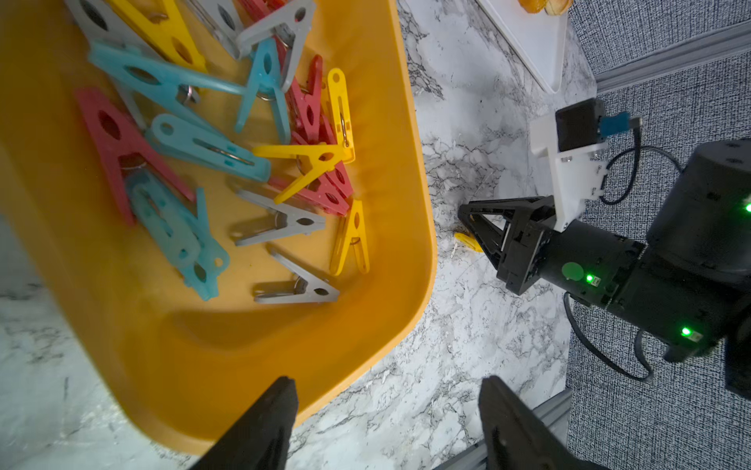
<question>Does dragging the white tray near x=533, y=33 leftward take it away from the middle of the image?</question>
<answer>No</answer>
<question>Was the camera aimed too far left to have the white tray near x=533, y=33 centred?</question>
<answer>Yes</answer>
